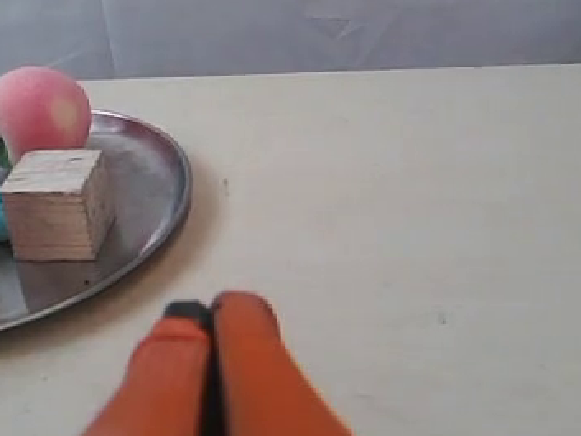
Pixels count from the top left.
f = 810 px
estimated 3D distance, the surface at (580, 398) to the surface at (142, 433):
13.5 in.
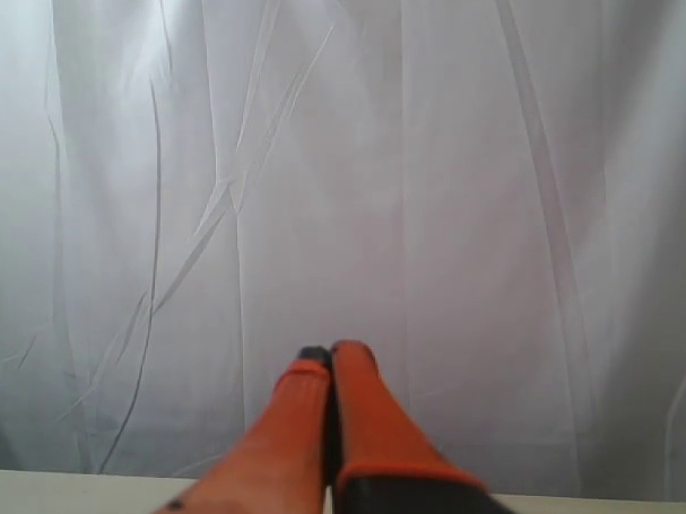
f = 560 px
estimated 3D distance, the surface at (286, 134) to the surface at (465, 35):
11.0 in.
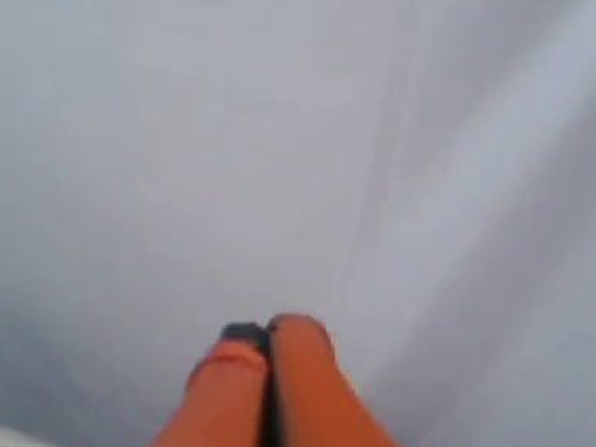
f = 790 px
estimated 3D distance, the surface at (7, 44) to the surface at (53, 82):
2.3 in.
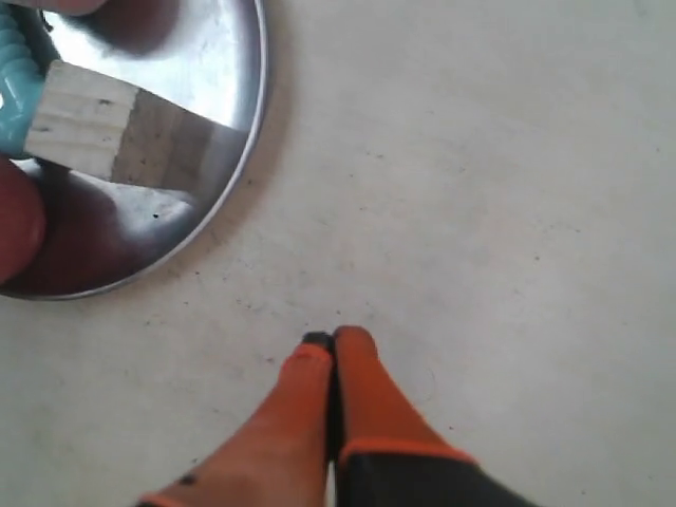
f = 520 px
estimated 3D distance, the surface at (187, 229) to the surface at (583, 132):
8.5 in.
